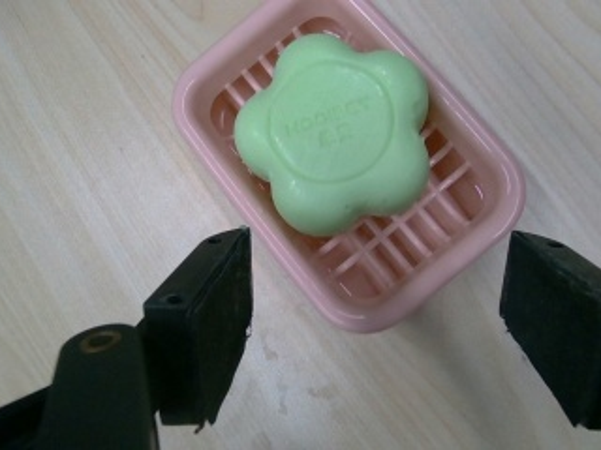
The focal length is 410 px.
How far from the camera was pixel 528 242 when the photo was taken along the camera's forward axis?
0.086 m

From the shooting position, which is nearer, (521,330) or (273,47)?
(521,330)

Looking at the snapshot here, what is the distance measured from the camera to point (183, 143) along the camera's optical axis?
0.192 metres

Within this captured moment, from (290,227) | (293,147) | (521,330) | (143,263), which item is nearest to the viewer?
(521,330)

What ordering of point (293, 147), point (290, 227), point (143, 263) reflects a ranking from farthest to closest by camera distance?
point (143, 263) → point (290, 227) → point (293, 147)

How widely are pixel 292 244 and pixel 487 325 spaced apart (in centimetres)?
8.6

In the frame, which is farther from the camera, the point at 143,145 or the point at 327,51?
the point at 143,145

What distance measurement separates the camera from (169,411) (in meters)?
0.072

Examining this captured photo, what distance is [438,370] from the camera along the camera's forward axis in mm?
160

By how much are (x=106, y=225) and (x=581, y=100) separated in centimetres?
21.4

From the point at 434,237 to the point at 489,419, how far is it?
7.7 cm

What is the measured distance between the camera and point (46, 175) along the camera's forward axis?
205 mm

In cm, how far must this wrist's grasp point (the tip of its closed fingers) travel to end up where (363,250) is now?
4.4

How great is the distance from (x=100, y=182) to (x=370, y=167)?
13.7 cm

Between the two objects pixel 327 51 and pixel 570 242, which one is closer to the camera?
pixel 327 51

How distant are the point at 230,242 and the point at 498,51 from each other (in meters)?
0.146

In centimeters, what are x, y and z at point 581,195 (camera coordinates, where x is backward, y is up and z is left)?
(-15.4, 1.2, -11.3)

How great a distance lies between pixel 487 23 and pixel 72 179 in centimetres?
20.1

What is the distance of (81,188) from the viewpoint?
20.0 centimetres

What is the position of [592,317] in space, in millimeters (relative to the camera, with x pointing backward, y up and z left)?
(-65, -16, -50)

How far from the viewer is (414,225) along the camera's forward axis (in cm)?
15.2

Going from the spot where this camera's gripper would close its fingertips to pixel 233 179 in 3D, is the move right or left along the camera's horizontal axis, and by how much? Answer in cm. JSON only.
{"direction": "left", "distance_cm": 4.2}

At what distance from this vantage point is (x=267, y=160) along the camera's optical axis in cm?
13.0

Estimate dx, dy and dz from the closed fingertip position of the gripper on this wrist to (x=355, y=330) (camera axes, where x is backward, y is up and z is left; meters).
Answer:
(-0.026, -0.029, 0.000)

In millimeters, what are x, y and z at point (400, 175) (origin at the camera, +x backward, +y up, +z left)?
(-121, 15, -31)

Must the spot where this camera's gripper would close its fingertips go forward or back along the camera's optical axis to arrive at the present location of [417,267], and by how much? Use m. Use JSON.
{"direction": "forward", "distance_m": 0.032}

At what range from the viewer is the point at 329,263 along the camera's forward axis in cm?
15.5
